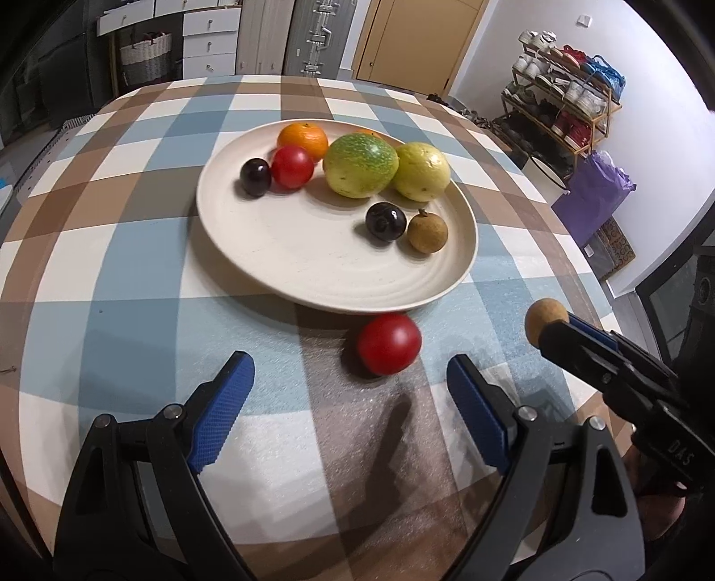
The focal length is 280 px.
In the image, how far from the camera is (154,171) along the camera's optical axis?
0.567 feet

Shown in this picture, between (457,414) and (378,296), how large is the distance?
0.080 metres

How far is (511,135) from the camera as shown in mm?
1238

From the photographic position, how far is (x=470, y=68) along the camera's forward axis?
5.755ft

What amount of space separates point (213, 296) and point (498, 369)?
17.5 cm

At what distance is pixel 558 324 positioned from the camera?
0.326 feet

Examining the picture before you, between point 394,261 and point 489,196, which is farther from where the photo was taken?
point 489,196

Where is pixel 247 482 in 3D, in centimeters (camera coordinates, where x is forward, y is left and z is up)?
(8.8, 4.4, -8.6)

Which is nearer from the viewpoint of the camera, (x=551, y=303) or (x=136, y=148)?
(x=551, y=303)

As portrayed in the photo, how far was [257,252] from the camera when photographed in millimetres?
150

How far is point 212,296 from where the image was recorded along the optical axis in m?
0.132

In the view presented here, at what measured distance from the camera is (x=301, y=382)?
121mm

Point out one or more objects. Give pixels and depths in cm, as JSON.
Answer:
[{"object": "yellow fruit", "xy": [421, 171], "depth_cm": 18.5}, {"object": "green fruit", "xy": [360, 166], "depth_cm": 16.7}, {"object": "small tomato", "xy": [292, 166], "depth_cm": 17.2}]

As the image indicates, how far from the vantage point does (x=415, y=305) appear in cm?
12.8

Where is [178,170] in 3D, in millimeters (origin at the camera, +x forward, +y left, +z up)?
(179, 139, 89)

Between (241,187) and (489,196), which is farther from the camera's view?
(489,196)

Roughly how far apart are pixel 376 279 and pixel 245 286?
7.6cm

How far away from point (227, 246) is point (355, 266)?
0.247 feet
